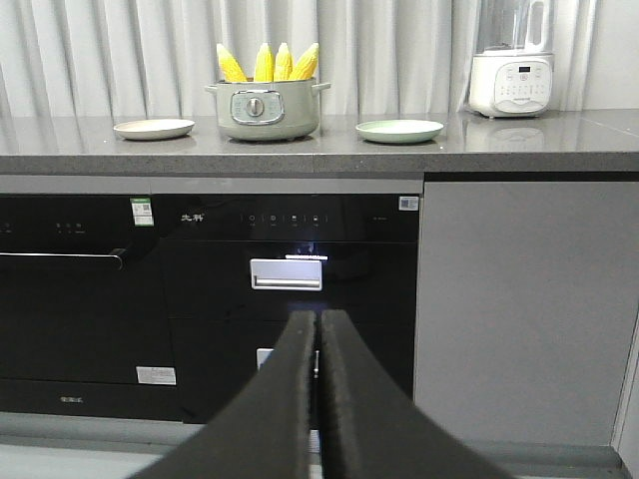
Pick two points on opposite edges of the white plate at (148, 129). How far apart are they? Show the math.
Real size ≈ 18.6 cm
Endpoints: (114, 129), (191, 129)
Size in pixels = 191 − 114 = 77 px
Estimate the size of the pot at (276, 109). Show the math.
Real size ≈ 23.6 cm
Endpoints: (216, 111), (318, 108)
Size in pixels = √((318 − 216)² + (111 − 108)²) = 102 px
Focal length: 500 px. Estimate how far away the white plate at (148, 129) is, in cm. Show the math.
Depth = focal length × real size / size in pixels = 500 × 18.6 / 77 = 120.8 cm
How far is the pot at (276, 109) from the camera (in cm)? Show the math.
Depth = focal length × real size / size in pixels = 500 × 23.6 / 102 = 115.7 cm
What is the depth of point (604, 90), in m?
1.494
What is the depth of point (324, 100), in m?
1.604
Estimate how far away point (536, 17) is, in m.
1.309
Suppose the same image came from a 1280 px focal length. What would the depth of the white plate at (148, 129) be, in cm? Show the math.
Depth = focal length × real size / size in pixels = 1280 × 18.6 / 77 = 309.2 cm
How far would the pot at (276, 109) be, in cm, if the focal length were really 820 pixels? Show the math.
Depth = focal length × real size / size in pixels = 820 × 23.6 / 102 = 189.7 cm
